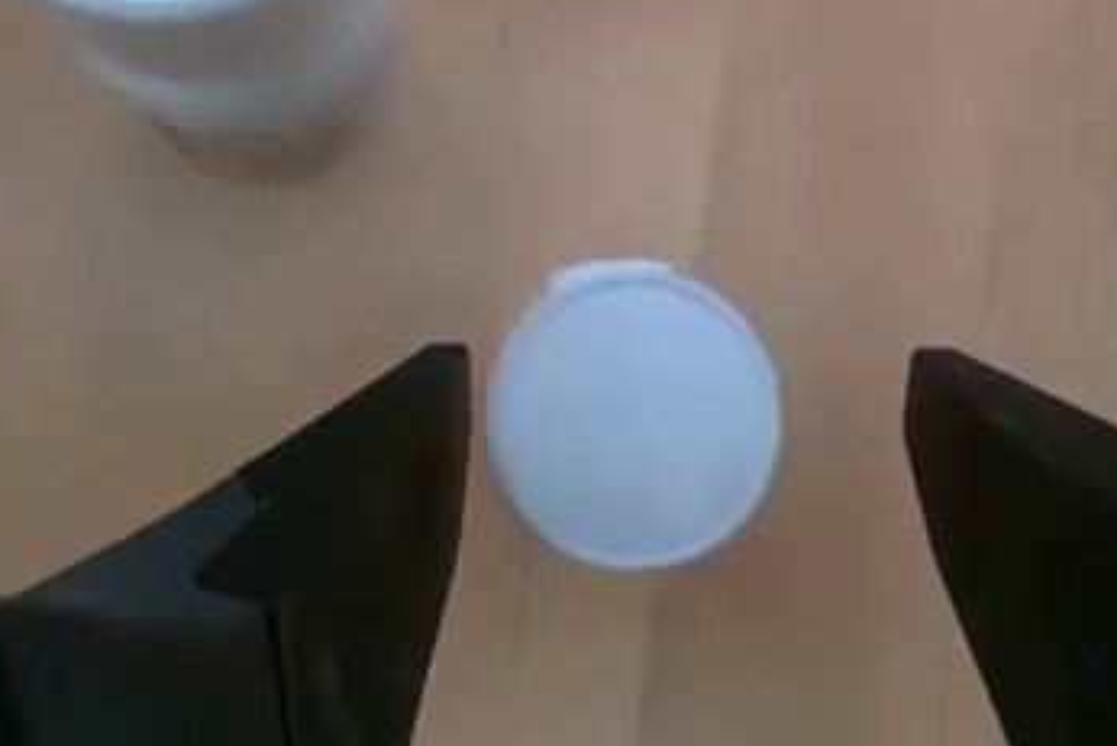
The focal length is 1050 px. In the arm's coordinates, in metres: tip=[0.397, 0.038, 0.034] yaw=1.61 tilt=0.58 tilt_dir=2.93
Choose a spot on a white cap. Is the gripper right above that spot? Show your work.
White cap: at (631, 382)
Spot straight below the gripper: (690, 421)
Gap right in the image ≈ -0.012 m
Gap up in the image ≈ 0.002 m
Image right, in the arm's axes = (cos(yaw), sin(yaw)) = (cos(1.61), sin(1.61)) = (-0.039, 0.999)
Image up, in the arm's axes = (-sin(yaw), cos(yaw)) = (-0.999, -0.039)
Move = gap right × image right + gap up × image up = -0.012 × (-0.039, 0.999) + 0.002 × (-0.999, -0.039) = (-0.002, -0.012) m
New position = tip + move = (0.397, 0.038) + (-0.002, -0.012) = (0.395, 0.026) m
Length of the move = √((-0.002)² + (-0.012)²) = 0.012 m
Lined up (within 0.02 m)? 0.012 < 0.02, so yes
